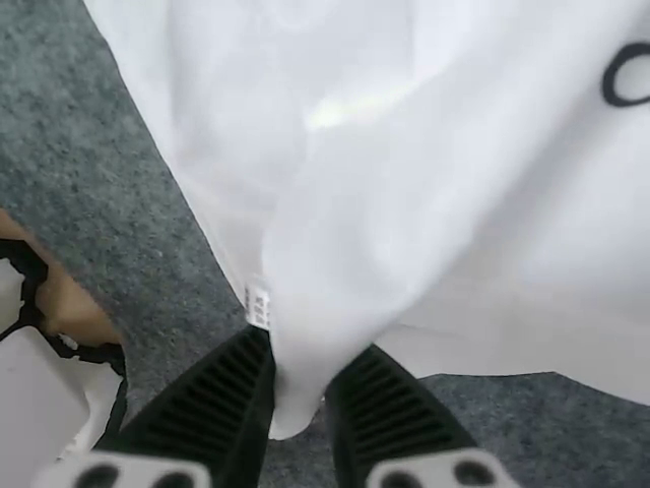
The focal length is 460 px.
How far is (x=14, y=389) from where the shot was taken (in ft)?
0.471

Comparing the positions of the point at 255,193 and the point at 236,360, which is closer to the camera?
the point at 236,360

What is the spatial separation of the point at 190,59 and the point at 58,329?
134 millimetres

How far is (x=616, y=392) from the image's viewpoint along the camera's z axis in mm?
134

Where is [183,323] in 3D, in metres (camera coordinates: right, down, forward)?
(-0.054, 0.029, 0.166)

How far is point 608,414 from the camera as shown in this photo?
140mm

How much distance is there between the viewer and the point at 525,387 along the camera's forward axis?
14.2 centimetres

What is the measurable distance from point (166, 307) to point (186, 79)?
0.266 ft

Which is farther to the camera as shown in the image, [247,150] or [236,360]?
[247,150]

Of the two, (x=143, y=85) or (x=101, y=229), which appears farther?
(x=101, y=229)

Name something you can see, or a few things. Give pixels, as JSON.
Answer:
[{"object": "white shirt", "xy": [428, 202]}]

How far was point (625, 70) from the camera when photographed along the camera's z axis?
0.095m

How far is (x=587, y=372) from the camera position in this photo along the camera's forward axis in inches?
5.26

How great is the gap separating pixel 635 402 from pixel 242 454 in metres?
0.118

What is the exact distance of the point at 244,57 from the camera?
116 mm

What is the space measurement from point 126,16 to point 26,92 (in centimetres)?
4.3

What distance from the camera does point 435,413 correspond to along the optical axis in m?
0.091

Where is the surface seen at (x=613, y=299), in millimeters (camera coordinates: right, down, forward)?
(74, 15, 122)
